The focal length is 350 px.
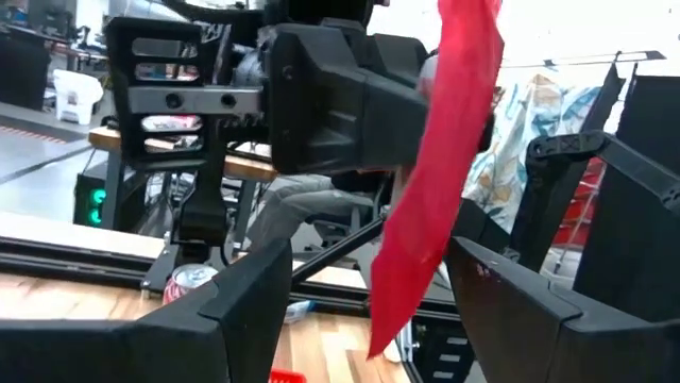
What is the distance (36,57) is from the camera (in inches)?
170.56

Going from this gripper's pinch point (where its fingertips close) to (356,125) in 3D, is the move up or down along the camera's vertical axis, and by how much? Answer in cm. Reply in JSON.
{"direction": "up", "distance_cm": 4.3}

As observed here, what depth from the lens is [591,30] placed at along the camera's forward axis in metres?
3.163

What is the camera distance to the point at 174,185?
264.9 centimetres

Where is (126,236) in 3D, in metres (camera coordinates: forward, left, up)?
(0.689, 0.434, -0.085)

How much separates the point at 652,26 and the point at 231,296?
12.686 feet

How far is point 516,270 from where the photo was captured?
8.1 centimetres

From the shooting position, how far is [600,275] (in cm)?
164.3

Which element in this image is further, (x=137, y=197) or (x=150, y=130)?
(x=137, y=197)

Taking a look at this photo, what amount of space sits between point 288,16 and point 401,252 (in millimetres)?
136

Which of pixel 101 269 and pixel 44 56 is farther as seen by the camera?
pixel 44 56

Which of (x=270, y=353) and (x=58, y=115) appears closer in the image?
(x=270, y=353)

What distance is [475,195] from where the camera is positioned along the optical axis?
299.7 centimetres

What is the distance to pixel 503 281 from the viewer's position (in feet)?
0.250

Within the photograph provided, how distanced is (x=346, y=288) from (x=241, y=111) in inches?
23.33

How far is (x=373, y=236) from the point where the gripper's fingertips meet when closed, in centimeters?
50.1

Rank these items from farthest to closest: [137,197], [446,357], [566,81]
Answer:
[566,81], [137,197], [446,357]

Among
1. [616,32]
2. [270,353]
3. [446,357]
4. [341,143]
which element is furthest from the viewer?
[616,32]

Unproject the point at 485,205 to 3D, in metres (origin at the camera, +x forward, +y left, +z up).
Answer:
(2.820, -1.174, -0.092)

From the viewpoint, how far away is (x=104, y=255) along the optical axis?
0.587 meters

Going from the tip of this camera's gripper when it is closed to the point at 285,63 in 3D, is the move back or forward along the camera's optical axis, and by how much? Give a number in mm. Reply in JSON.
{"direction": "forward", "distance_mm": 21}

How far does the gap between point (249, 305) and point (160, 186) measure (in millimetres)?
2868

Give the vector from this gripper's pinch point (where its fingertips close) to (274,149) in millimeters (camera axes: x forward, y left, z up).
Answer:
(30, 37, 37)

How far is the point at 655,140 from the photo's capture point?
4.743 feet

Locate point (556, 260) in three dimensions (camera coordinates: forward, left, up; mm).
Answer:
(3709, -2328, -710)

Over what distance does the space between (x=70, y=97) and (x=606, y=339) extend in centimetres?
592.2

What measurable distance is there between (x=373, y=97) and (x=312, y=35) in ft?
0.134
